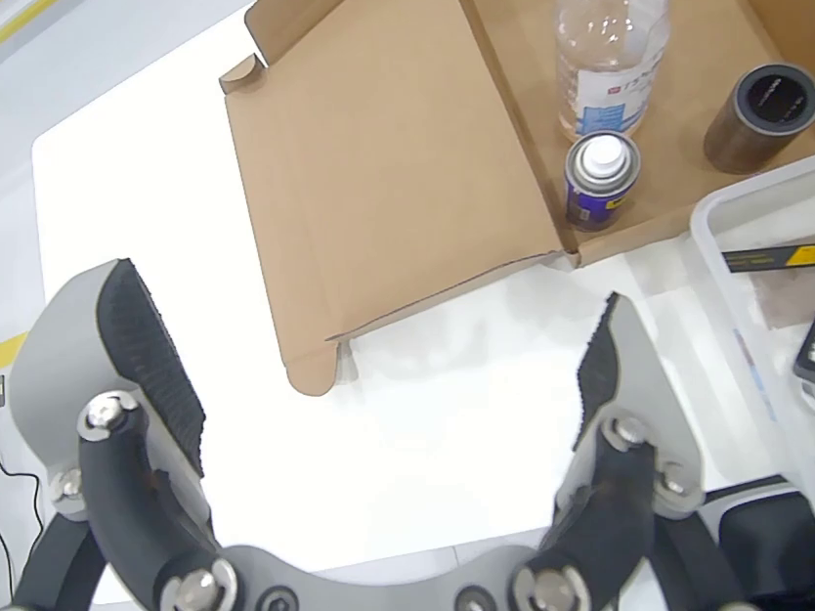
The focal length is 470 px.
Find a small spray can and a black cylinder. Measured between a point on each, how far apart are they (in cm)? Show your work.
Small spray can: at (604, 182), depth ≈ 28.4 cm
Black cylinder: at (766, 116), depth ≈ 30.4 cm
Gap in the image plane ≈ 13.4 cm
Depth gap = 30.4 - 28.4 = 2.0 cm
Distance = √(gap in the image plane² + depth gap²) = √(13.4² + 2.0²) = 13.5 cm
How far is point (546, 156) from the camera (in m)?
0.396
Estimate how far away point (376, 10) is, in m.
0.417
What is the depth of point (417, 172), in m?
0.384
